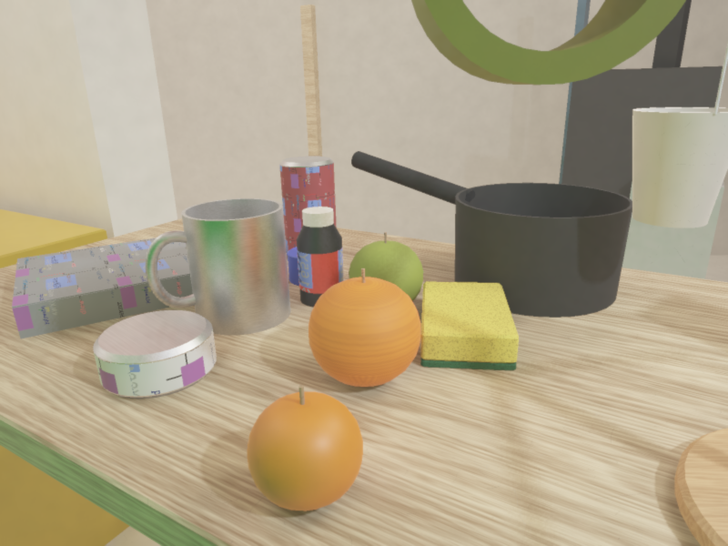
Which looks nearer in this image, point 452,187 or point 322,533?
point 322,533

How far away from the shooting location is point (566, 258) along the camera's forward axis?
467 millimetres

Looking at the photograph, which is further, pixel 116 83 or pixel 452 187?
pixel 116 83

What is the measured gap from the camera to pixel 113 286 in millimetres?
504

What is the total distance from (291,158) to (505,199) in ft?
0.863

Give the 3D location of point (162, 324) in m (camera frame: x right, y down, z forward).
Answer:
(-0.157, 0.040, 0.410)

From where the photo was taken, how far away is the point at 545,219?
45.7 cm

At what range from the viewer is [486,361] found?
1.314 feet

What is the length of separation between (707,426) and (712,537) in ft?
0.373

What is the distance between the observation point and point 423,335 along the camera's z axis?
1.309 feet

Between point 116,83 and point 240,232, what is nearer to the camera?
point 240,232

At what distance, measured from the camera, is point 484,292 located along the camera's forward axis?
1.546 ft

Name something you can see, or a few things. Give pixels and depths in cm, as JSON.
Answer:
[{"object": "book", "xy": [94, 285], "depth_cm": 50.7}, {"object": "bottle", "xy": [318, 254], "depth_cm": 50.3}, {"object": "sponge", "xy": [467, 327], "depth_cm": 40.6}, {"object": "mug", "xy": [230, 264], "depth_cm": 44.6}]

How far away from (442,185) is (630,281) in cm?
22.8

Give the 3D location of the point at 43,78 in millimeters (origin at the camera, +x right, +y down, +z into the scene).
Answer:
(-770, -466, 1264)

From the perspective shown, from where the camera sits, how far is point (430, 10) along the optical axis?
0.181 meters

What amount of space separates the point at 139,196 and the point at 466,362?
1183 mm

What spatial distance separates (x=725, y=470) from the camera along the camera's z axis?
0.276 meters
